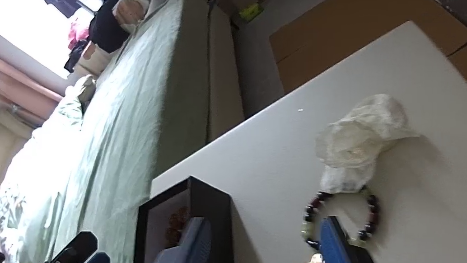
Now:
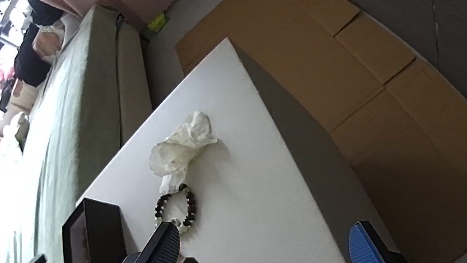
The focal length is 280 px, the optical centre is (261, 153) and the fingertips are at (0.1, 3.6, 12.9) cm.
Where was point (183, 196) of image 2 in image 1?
[360, 200]
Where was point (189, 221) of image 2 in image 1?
[367, 233]
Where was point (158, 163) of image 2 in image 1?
[329, 150]
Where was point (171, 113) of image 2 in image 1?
[325, 97]
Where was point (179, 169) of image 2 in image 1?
[365, 162]
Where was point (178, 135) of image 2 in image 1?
[369, 118]
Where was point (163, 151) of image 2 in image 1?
[342, 134]
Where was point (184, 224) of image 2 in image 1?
[359, 237]
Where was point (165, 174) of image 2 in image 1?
[336, 166]
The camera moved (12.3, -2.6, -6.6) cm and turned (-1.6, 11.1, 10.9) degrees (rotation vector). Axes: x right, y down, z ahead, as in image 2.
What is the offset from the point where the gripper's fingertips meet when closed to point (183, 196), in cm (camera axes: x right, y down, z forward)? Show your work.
Same point in image 1: (360, 200)
Lens distortion: small
With the camera's turn undone = (360, 200) rotated by (1.6, -11.1, -10.9) degrees = (308, 176)
Parallax in x = 308 − 183 = 125 px
Pixels from centre = 308 − 261 = 47 px
Depth = (focal length × move right − pixels from centre × move ahead) ÷ parallax = (280 × 12.3 − 47 × (-6.6)) ÷ 125 = (3444 − (-310.2)) ÷ 125 = 3754.2 ÷ 125 = 30.0 cm
Right of the camera ≈ -8.7 cm
Down from the camera ≈ 4.8 cm
From the fingertips = (right, down, depth) − fingertips = (-8.7, 4.8, 30.0) − (0.1, 3.6, 12.9) = (-8.8, 1.2, 17.1) cm
Would the fingertips close on that exact spot? no
